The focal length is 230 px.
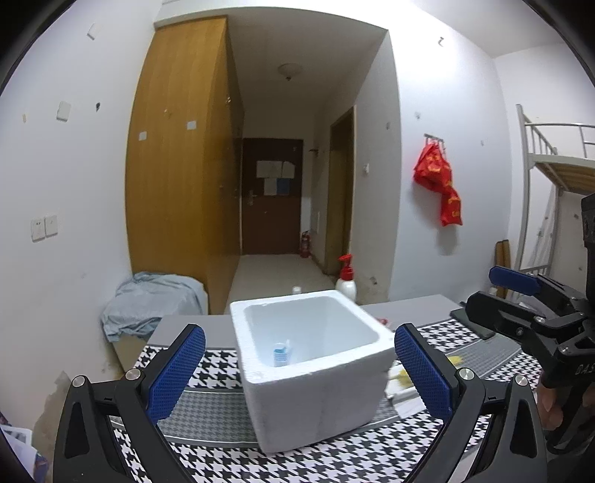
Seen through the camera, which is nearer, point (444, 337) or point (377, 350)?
point (377, 350)

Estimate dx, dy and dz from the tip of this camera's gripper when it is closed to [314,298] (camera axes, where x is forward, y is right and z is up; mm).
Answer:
(231, 25, -29)

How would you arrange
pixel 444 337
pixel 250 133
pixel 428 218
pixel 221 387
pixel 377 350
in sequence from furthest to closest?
pixel 250 133 → pixel 428 218 → pixel 444 337 → pixel 221 387 → pixel 377 350

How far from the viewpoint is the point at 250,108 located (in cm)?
323.3

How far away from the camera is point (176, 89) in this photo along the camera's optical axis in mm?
1035

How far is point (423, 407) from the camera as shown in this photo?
286mm

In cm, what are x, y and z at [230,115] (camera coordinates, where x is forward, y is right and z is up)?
(202.5, -73.2, 153.5)

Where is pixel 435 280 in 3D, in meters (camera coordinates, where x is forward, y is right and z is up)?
(1.615, 1.104, -0.178)

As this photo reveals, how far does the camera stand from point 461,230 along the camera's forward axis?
1.542 m

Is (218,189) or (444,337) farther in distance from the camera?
(218,189)

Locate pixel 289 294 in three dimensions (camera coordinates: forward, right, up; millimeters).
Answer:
(2533, -104, -398)

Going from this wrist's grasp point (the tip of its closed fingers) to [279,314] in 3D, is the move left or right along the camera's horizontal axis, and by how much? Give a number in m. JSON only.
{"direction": "left", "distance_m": 0.031}

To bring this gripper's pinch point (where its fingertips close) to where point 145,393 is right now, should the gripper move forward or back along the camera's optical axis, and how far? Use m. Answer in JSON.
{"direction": "back", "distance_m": 0.074}

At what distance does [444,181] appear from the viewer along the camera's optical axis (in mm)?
1272

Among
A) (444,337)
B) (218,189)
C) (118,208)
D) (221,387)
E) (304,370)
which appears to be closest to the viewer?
(304,370)

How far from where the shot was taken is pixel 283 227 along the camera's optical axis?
3987mm

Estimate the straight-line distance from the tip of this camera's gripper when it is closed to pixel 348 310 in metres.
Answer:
0.205

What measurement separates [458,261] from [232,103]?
2.753 metres

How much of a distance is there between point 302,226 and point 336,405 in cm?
388.3

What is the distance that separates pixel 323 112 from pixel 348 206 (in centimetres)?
172.9

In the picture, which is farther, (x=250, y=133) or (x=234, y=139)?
(x=250, y=133)

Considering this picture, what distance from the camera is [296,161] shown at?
3706 mm

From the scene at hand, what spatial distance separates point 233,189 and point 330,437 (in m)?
2.944

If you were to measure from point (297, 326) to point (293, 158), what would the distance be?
3795 mm

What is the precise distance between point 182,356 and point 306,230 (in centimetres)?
402.1

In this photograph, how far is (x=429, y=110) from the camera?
4.041ft

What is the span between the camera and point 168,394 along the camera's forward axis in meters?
0.067
